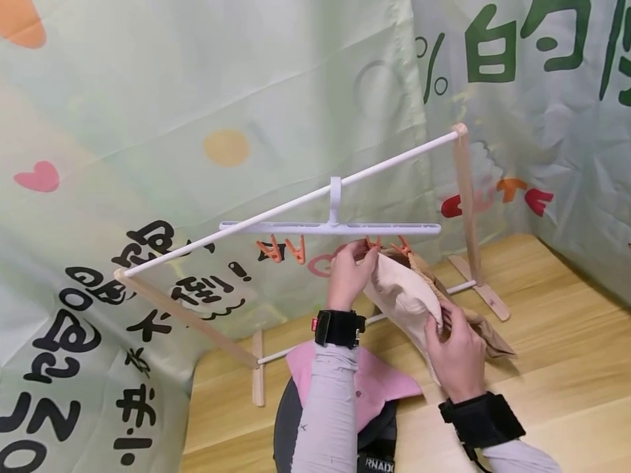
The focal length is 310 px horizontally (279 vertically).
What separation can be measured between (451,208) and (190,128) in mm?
561

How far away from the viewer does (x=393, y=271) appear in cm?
50.0

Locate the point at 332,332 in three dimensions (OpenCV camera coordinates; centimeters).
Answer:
(2.4, 15.0, 43.3)

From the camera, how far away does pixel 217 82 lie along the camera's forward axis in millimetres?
407

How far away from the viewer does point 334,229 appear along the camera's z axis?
0.52 metres

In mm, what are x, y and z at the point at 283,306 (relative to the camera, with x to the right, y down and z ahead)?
(-87, 209, 829)

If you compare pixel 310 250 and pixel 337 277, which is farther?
pixel 310 250

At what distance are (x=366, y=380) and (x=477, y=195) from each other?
0.49 m

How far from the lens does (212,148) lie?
0.47m

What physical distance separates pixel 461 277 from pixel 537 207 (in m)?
0.25

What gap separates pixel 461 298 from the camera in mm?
708

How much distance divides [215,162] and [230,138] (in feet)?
0.17

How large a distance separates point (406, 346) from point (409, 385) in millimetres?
108

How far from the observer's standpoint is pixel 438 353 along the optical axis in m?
0.42

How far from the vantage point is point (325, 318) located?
44.3 cm

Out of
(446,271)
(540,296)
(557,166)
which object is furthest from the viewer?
(446,271)

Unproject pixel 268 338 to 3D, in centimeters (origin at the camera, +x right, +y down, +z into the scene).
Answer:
(-13.4, 32.2, 87.5)

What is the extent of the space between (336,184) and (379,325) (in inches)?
18.03

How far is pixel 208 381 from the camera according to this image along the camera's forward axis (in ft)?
2.71

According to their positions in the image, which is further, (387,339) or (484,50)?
(387,339)

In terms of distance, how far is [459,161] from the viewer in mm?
482

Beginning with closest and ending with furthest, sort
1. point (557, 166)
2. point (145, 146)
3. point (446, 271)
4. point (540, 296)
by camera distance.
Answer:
1. point (145, 146)
2. point (557, 166)
3. point (540, 296)
4. point (446, 271)

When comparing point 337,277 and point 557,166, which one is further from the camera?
point 557,166
